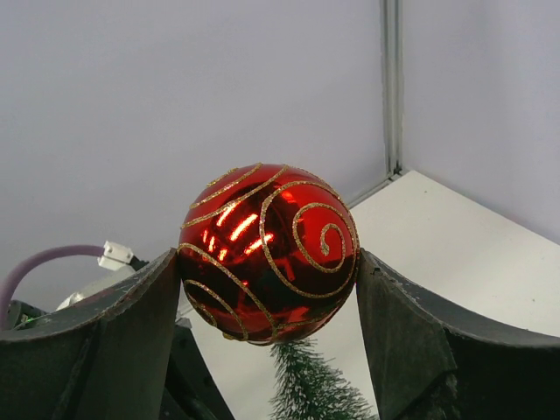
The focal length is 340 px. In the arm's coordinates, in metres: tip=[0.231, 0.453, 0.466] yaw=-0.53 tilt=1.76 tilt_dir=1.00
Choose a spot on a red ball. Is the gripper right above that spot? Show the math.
Red ball: at (268, 254)
Where the gripper would land: (271, 259)
Gap right in the image ≈ 0.005 m
Gap up in the image ≈ -0.023 m
Image right, in the arm's axes = (cos(yaw), sin(yaw)) = (cos(-0.53), sin(-0.53)) = (0.863, -0.506)
Image up, in the arm's axes = (-sin(yaw), cos(yaw)) = (0.506, 0.863)
Move = gap right × image right + gap up × image up = 0.005 × (0.863, -0.506) + (-0.023) × (0.506, 0.863) = (-0.007, -0.022) m
Goal = tip + move = (0.231, 0.453) + (-0.007, -0.022) = (0.224, 0.431) m
Length of the move = √((-0.007)² + (-0.022)²) = 0.023 m
Lined up (within 0.02 m)? 0.023 ≥ 0.02, so no
